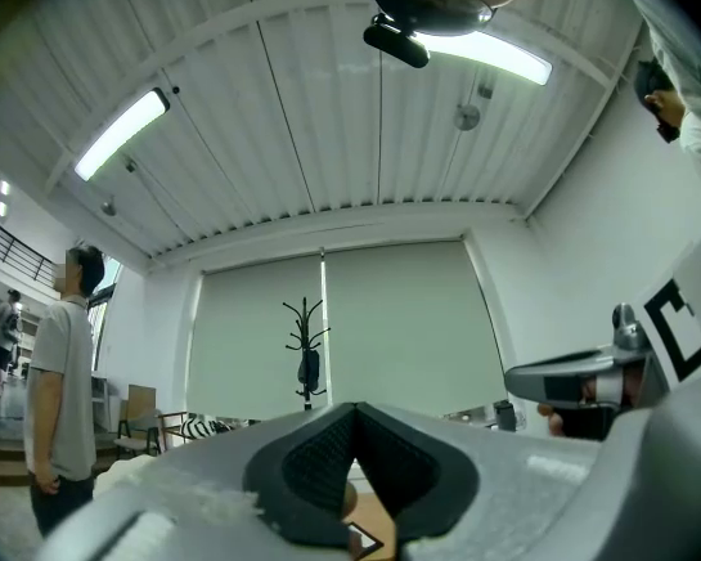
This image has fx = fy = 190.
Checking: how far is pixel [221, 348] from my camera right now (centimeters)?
Estimated at 181.4 cm.
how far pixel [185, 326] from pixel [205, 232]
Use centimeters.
Estimated: 119.6 cm.
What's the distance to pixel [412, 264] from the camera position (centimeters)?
I'd estimate 207.0 cm.
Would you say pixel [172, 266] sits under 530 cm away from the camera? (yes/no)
yes
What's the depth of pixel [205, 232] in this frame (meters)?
Estimated at 2.110 m.
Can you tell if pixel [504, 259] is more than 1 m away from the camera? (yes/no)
yes
